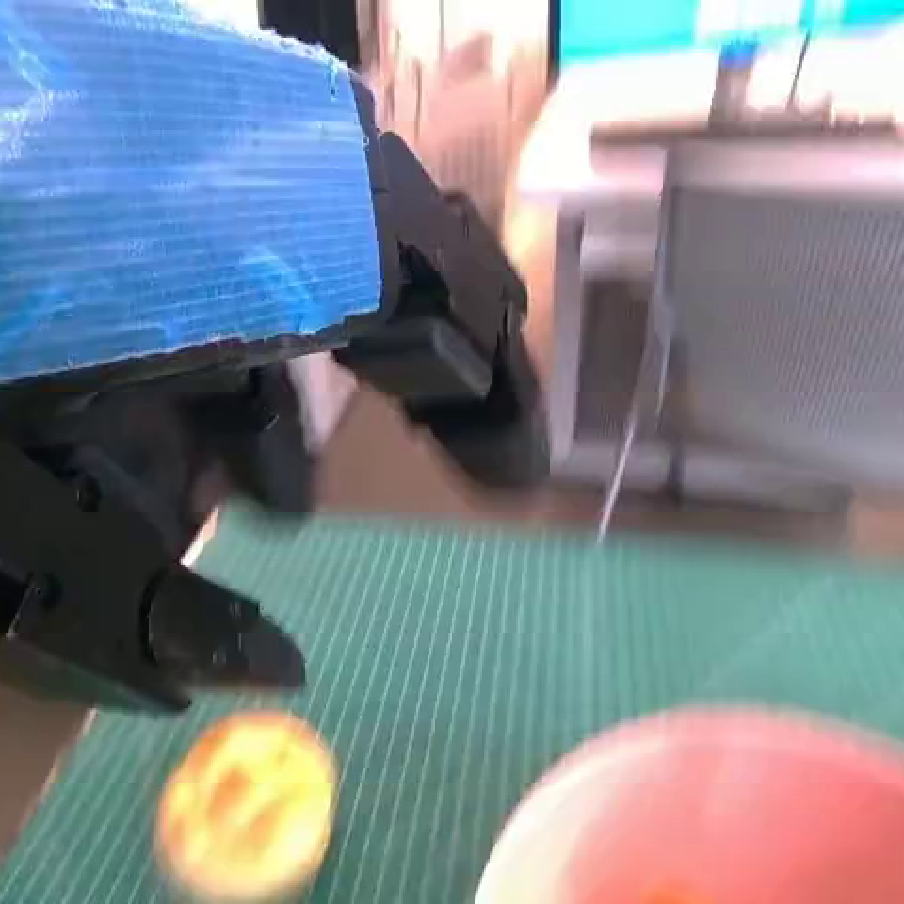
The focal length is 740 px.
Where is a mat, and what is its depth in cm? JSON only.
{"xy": [518, 622], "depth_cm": 43.6}
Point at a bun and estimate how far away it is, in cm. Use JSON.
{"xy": [247, 808], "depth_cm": 30.5}
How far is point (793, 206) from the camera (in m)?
0.848
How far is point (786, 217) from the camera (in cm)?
85.6
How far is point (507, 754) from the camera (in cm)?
36.5
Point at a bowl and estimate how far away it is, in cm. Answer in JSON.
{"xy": [744, 791], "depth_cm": 26.7}
